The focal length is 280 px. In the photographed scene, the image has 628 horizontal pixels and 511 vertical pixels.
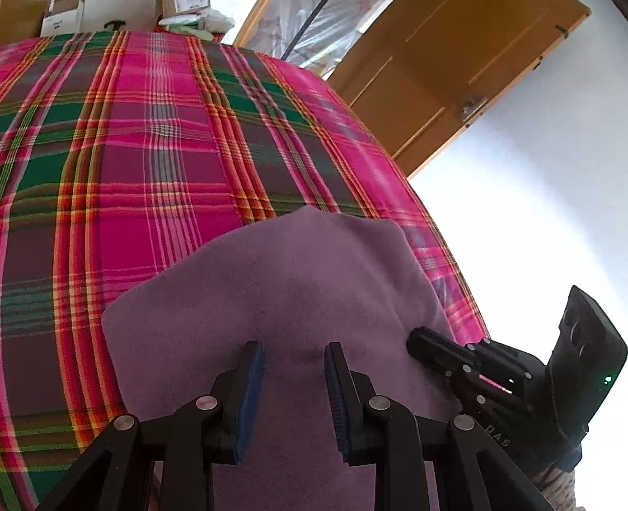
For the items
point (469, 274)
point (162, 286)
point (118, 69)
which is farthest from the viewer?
point (469, 274)

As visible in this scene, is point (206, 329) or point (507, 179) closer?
point (206, 329)

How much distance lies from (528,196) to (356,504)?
1526mm

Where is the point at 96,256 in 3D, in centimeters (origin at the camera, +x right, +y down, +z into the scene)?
(-12.6, -0.2, 12.6)

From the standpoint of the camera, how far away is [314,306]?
157mm

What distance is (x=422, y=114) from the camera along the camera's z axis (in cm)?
124.2

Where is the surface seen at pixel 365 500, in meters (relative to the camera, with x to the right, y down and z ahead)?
(0.032, 0.136, 0.110)

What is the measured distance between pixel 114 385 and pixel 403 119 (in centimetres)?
158.9

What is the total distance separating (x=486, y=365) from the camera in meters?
0.190

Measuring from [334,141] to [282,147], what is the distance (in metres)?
0.112

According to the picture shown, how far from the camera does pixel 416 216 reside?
15.38 inches

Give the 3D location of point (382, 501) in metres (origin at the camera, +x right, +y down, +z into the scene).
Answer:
(0.017, 0.056, 0.044)

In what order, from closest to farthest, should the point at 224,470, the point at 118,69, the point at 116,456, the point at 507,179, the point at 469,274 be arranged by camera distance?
the point at 116,456, the point at 224,470, the point at 118,69, the point at 507,179, the point at 469,274

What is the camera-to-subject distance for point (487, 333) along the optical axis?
35.4 cm

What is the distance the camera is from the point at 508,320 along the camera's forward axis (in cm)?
125.4

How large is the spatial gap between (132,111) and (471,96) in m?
1.382

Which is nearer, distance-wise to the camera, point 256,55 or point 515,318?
point 256,55

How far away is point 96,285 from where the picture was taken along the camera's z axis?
0.391 ft

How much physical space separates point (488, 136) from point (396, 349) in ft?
4.973

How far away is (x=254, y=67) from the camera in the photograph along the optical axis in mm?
397

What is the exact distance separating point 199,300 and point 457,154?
161.0cm

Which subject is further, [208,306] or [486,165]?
[486,165]

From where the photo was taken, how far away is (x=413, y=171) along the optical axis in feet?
4.349
